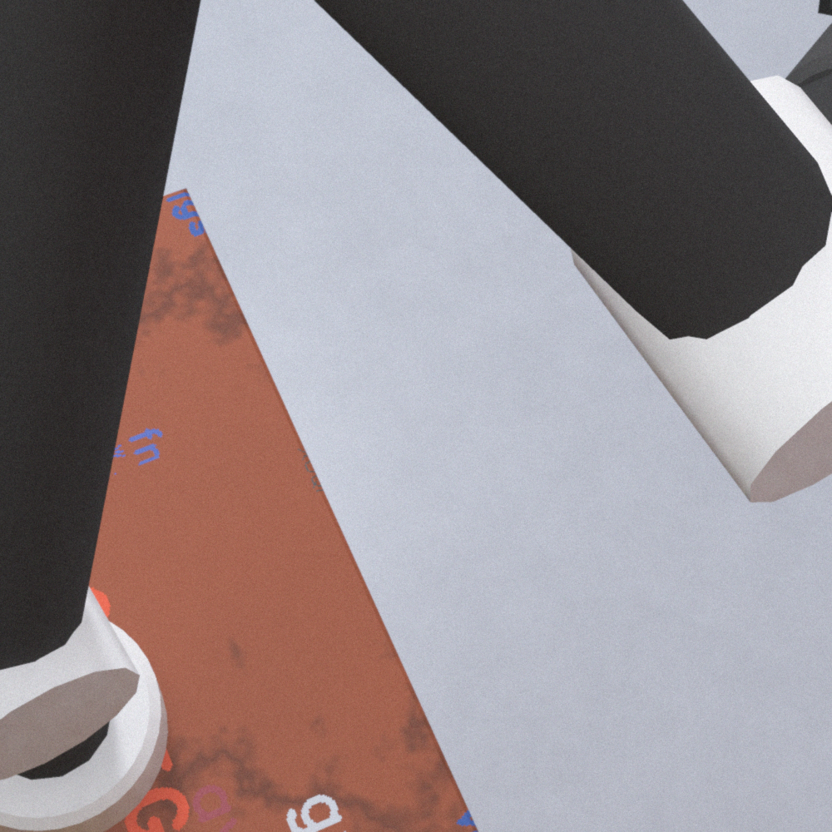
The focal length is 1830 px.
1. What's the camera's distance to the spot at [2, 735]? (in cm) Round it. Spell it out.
Fifty-eight centimetres
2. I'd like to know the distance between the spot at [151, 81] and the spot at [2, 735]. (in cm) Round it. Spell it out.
Twenty-nine centimetres
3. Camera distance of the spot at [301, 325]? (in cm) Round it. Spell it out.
One hundred seventy-eight centimetres
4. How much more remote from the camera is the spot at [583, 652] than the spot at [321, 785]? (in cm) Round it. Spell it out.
Ninety-three centimetres
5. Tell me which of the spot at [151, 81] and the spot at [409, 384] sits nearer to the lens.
The spot at [151, 81]
